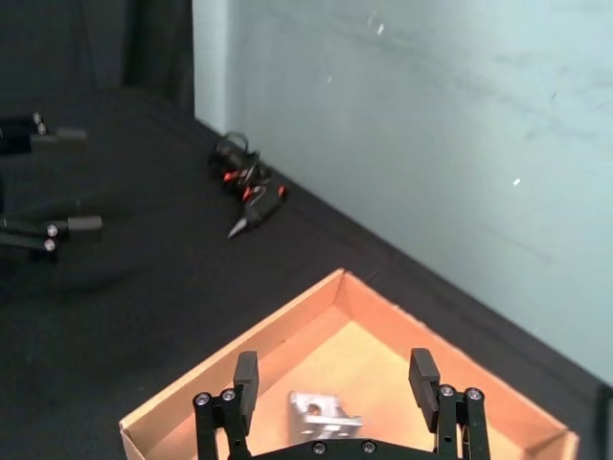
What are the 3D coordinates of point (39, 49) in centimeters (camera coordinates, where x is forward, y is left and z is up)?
(60.8, 43.3, 29.6)

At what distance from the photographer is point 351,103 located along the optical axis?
2.444 ft

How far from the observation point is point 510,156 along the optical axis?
0.581m

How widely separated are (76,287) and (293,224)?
226 millimetres

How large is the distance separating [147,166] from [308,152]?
0.455 metres

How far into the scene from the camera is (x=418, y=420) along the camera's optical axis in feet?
0.898

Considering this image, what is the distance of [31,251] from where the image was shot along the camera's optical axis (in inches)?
8.40

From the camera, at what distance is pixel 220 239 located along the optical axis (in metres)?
0.393

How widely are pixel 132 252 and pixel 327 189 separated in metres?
0.570

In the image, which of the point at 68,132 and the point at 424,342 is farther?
the point at 424,342

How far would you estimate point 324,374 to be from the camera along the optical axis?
0.288m

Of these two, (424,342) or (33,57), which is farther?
(33,57)

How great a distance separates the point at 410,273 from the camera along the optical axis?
41.0 centimetres

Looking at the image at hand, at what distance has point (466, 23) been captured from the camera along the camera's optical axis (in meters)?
0.562

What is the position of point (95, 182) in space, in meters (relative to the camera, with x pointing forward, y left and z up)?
(0.425, 0.239, 0.055)

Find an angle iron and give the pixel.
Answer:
(321, 414)

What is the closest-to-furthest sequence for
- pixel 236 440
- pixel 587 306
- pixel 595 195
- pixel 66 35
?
1. pixel 236 440
2. pixel 595 195
3. pixel 587 306
4. pixel 66 35

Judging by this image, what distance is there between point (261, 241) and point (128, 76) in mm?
525
